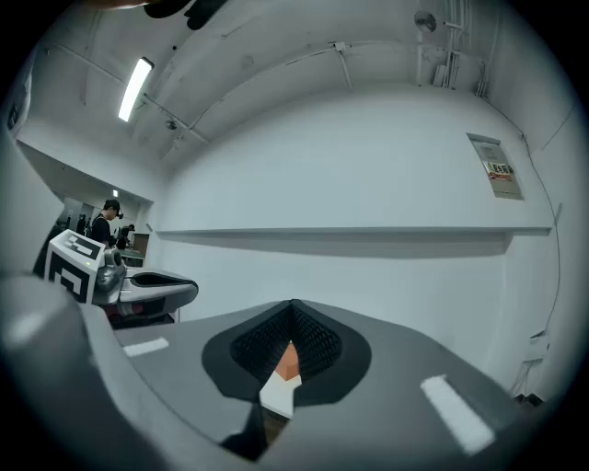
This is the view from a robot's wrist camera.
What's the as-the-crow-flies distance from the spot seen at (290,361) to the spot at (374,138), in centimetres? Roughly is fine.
138

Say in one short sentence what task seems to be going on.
A gripper seems to be picking up or holding a small orange and white object.

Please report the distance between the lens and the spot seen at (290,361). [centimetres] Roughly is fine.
50

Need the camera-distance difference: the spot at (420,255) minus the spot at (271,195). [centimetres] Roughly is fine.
-35

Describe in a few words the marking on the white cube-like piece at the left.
Black and white square marker pattern

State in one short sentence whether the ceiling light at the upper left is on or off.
The ceiling light is on.

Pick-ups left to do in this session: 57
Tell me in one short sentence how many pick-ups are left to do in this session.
There are 57 pick-ups left to do.

